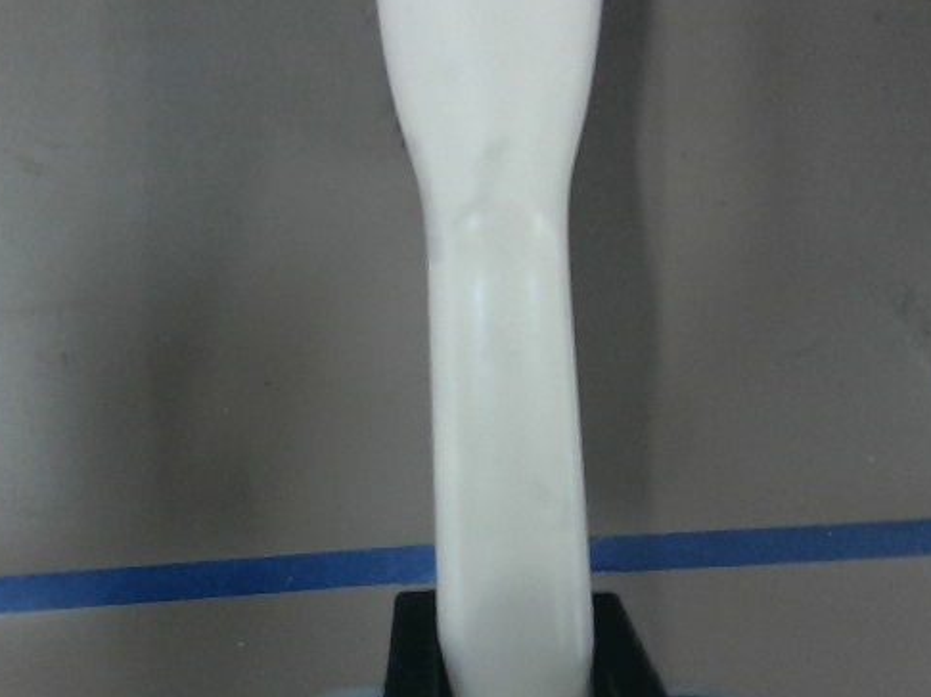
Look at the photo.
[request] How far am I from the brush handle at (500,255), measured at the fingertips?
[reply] roughly 7.2 cm
